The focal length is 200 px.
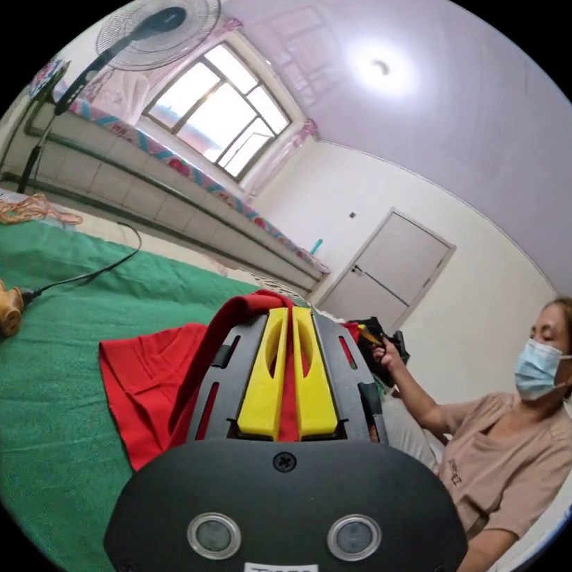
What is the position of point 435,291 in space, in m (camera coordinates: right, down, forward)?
(1.946, 0.015, 2.129)

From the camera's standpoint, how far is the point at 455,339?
6.043ft

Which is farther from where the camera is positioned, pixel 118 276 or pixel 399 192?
pixel 399 192

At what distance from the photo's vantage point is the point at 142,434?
114 millimetres

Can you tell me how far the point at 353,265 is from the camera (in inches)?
107.60

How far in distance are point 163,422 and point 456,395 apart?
296.9 centimetres

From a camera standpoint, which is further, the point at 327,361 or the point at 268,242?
the point at 268,242

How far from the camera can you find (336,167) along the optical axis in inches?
127.88

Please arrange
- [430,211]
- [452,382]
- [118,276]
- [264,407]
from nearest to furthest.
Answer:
[264,407] → [118,276] → [452,382] → [430,211]

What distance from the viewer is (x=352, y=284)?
2.692 meters

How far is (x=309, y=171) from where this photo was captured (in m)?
3.486

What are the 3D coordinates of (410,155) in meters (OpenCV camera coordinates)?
(1.905, -2.121, 2.368)

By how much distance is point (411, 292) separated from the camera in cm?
229.3

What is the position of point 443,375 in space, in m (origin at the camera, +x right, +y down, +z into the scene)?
(1.983, 1.047, 1.795)

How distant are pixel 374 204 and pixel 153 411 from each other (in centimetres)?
336.0

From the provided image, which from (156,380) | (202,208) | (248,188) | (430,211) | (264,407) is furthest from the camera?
(248,188)

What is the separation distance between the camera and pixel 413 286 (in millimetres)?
2296

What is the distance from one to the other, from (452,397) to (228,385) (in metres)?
2.954

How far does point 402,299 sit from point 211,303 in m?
2.529

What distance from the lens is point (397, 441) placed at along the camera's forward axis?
15.05 inches

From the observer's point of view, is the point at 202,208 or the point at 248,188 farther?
the point at 248,188

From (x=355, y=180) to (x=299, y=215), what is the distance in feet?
3.781

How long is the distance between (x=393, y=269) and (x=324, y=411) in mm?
2825
